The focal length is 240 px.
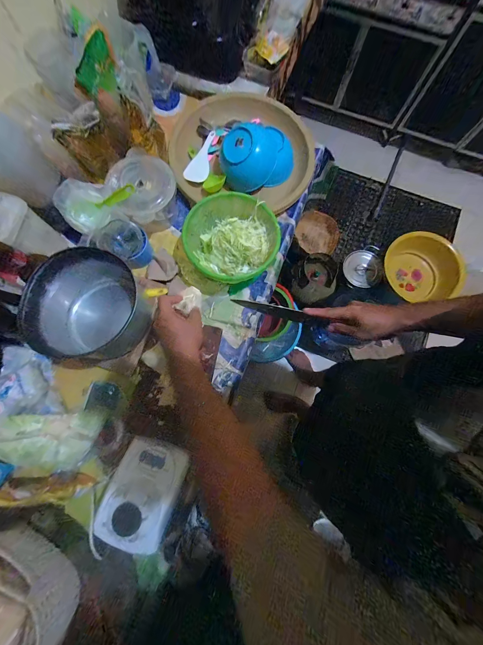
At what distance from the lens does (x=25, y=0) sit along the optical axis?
1.685 feet

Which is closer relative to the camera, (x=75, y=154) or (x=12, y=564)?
(x=12, y=564)

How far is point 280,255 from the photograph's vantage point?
2.245 feet

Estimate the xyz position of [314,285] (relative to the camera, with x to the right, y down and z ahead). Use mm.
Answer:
(363, -184, 1203)

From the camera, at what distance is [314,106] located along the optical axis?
1.426 metres

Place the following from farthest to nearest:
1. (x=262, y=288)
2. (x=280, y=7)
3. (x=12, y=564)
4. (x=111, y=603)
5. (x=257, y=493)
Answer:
(x=280, y=7) > (x=262, y=288) > (x=257, y=493) > (x=111, y=603) > (x=12, y=564)

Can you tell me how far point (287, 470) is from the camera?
0.605 meters

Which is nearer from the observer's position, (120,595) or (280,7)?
(120,595)

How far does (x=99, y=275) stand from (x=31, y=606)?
0.549m

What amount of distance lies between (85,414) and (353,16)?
79.11 inches

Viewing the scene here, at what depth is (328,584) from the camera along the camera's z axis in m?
0.434

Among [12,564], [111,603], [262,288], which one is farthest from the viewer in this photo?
[262,288]

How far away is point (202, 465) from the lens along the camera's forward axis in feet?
1.844

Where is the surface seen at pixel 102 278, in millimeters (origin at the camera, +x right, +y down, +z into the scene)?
(-333, -105, 575)

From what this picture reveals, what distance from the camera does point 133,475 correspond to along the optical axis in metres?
0.492

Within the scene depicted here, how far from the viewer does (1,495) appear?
1.441 ft

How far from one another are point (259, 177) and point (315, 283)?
628 millimetres

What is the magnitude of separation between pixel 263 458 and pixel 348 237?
4.423 ft

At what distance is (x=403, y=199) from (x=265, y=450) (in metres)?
1.712

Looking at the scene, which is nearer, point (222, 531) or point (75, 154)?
point (222, 531)

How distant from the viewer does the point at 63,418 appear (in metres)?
0.487

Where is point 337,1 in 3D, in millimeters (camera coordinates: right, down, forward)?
(420, -1401, 1051)

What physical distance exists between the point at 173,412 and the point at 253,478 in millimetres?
247
